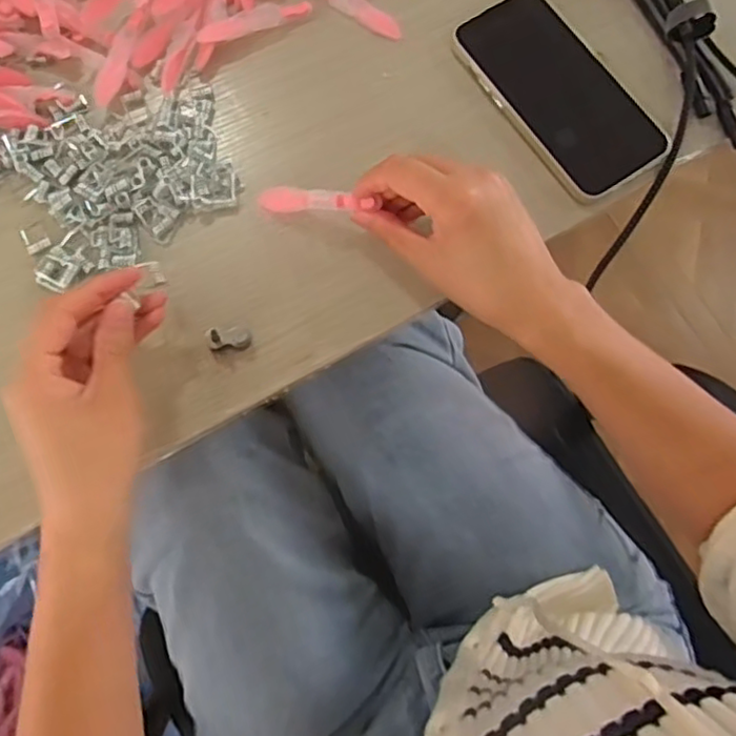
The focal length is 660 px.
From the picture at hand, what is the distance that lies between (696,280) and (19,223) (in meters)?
1.141

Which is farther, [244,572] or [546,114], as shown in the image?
[244,572]

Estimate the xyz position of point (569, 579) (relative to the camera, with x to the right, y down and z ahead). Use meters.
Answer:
(0.137, 0.139, 0.492)

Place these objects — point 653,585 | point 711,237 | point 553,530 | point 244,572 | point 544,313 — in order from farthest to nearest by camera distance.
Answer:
point 711,237, point 653,585, point 553,530, point 244,572, point 544,313

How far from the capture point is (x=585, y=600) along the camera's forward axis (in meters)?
0.495

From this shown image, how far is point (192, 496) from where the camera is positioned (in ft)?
1.343

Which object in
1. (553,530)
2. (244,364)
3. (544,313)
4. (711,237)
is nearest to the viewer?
(544,313)

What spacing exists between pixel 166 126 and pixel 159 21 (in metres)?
0.079

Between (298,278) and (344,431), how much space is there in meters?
0.110

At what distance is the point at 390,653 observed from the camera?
0.543m

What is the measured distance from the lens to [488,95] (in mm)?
399

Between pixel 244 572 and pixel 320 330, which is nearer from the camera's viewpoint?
pixel 320 330

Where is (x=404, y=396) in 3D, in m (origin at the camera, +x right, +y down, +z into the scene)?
(0.022, 0.015, 0.434)

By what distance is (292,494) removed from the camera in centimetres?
45.7

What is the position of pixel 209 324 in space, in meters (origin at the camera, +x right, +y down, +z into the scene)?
(-0.092, -0.028, 0.379)

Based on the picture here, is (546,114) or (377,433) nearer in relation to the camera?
(546,114)

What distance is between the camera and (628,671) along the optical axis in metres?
0.301

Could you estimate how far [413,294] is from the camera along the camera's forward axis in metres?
0.382

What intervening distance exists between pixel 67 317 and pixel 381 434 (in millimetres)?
207

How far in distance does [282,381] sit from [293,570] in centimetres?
13.9

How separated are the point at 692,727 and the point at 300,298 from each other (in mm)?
256

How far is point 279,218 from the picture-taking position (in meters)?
0.386

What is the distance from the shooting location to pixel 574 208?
397 mm
